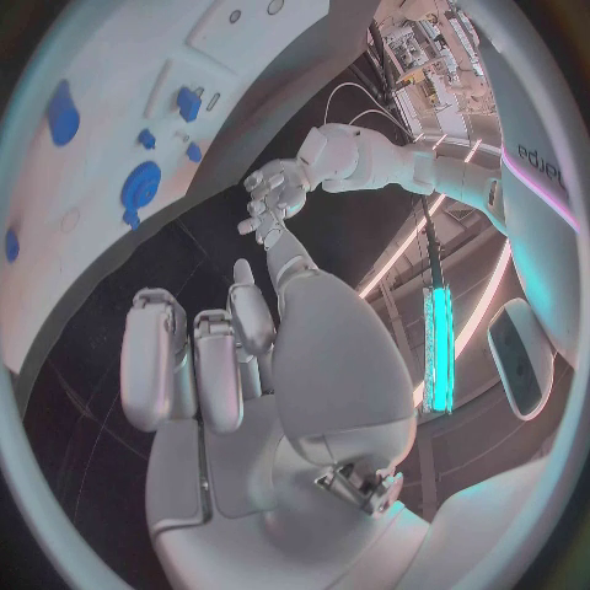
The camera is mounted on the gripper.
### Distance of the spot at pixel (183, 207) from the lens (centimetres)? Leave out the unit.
34.6

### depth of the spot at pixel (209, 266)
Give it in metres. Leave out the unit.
0.907

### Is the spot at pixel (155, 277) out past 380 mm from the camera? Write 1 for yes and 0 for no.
1

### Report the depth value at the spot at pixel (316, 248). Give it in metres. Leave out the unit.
1.106

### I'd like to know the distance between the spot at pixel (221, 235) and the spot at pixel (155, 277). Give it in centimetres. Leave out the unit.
42.5

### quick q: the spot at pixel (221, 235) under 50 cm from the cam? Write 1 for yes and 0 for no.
0

